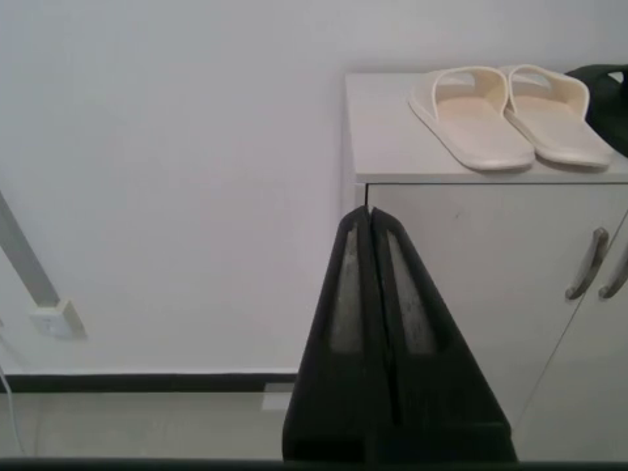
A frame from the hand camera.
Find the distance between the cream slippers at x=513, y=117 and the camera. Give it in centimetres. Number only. 34.6
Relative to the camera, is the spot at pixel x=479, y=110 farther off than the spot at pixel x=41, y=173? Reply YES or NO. NO
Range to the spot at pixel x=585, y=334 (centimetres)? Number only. 41.1
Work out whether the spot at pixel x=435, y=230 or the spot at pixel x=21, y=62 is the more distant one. spot at pixel x=21, y=62
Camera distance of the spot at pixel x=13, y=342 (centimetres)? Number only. 76.8
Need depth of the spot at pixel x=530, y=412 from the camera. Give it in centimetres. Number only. 50.8
